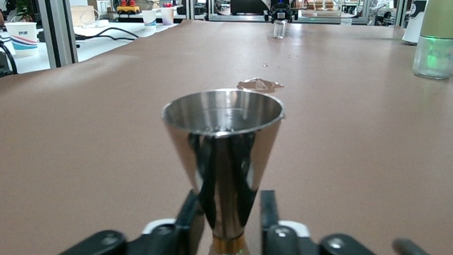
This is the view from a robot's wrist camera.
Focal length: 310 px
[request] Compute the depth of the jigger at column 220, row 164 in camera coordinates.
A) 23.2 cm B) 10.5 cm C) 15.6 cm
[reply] B
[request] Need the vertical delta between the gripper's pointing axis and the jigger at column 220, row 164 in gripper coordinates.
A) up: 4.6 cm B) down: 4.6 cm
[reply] A
